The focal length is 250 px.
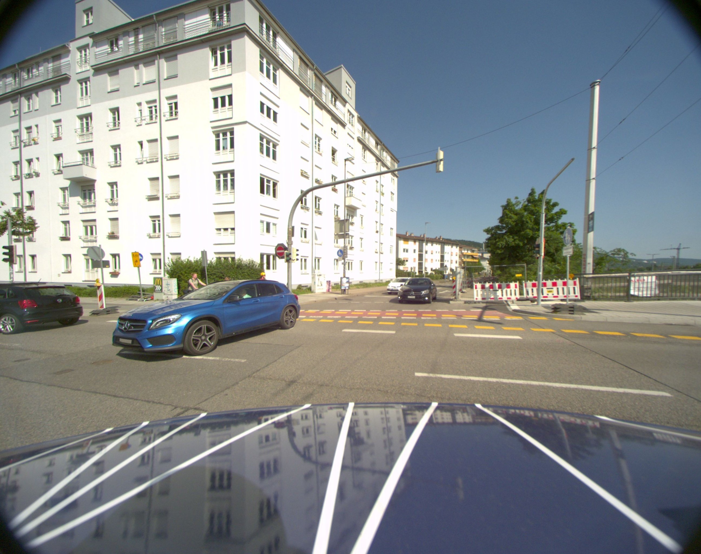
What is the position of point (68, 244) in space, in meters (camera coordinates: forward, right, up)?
(20.94, -24.12, 2.95)

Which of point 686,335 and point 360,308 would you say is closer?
point 686,335

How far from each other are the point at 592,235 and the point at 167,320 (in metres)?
17.4

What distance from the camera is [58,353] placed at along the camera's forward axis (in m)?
5.71

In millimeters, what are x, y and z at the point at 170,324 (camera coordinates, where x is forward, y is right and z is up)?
(4454, -3287, -802)

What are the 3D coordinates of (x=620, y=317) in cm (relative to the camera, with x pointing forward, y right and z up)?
(860, 938, -132)

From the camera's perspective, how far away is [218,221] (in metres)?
17.3

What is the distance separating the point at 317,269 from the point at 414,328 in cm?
1647

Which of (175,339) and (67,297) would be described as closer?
(175,339)

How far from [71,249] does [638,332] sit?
34987 millimetres

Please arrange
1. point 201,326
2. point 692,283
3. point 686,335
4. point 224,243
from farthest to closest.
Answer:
point 224,243
point 692,283
point 686,335
point 201,326

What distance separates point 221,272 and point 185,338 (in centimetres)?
1190

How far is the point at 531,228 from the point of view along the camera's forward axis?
25051 millimetres

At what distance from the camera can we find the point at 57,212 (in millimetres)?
21124

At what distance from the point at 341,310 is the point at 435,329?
16.0ft

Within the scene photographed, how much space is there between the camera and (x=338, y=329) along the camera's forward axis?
7832 mm

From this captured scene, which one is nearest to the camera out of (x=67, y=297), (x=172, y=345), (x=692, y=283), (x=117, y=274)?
(x=172, y=345)

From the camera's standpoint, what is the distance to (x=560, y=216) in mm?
25216

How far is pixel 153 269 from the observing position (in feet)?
62.1

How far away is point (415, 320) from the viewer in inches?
363

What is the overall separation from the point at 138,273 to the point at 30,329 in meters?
13.9

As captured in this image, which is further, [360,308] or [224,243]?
[224,243]

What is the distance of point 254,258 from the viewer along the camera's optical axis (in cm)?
1714
